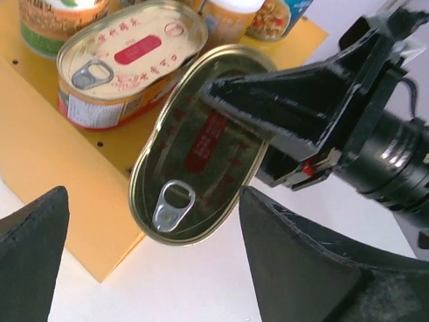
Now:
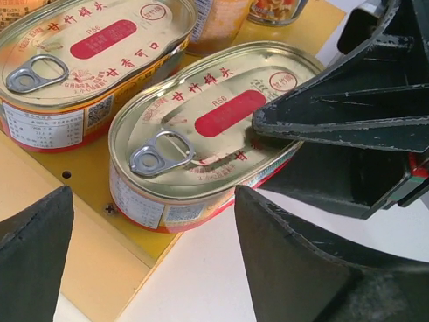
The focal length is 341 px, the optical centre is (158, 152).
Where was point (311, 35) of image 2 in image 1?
[294, 51]
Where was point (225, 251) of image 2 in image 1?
hidden
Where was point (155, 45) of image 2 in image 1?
[174, 57]
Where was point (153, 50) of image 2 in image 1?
[173, 61]
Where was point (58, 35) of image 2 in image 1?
[106, 44]
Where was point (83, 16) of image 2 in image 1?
[123, 30]
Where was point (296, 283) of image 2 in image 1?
on the gripper
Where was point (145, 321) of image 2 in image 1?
[134, 276]
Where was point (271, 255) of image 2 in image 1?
on the gripper
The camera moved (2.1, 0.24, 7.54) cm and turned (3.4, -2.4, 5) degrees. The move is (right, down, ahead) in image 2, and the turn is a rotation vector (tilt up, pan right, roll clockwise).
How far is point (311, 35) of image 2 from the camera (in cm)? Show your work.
Same point in image 1: (294, 51)
Lens distortion: small
With the camera's turn undone = (294, 51) rotated by (-3.4, 2.4, -5) degrees = (300, 59)
Parallax in y = 59 - 35 = 24 px
Pixels from centre = 59 - 152 = -93 px
Depth = (focal length × move down - pixels from centre × move ahead) / parallax = (341 × 0.24 - (-93) × 7.54) / 24 = (81.84 - (-701.22)) / 24 = 783.06 / 24 = 32.6 cm
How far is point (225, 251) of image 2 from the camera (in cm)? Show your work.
Same point in image 1: hidden, so can't triangulate
Depth ≈ 55.8 cm
